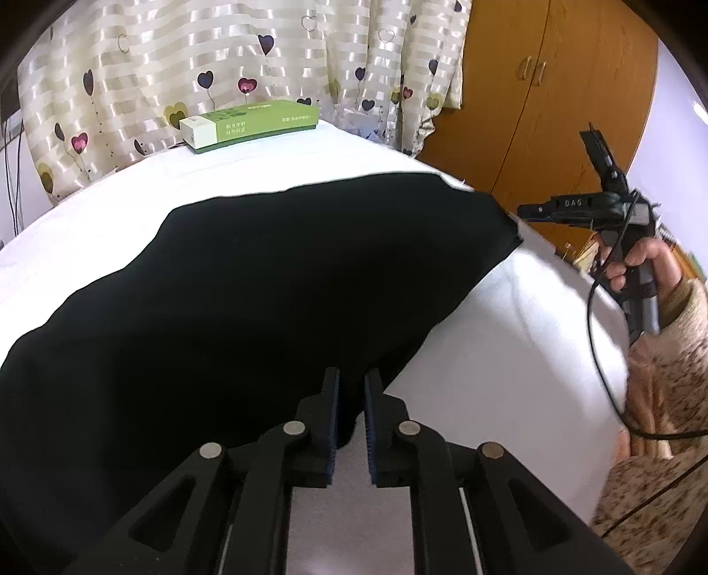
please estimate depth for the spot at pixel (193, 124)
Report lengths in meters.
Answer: 0.323
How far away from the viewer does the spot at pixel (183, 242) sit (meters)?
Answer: 0.178
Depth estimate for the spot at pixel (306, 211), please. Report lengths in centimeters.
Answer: 21.5
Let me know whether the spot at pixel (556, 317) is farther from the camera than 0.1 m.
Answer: yes
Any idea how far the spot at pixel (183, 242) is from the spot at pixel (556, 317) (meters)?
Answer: 0.331
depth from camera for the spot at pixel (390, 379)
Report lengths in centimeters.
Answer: 15.0
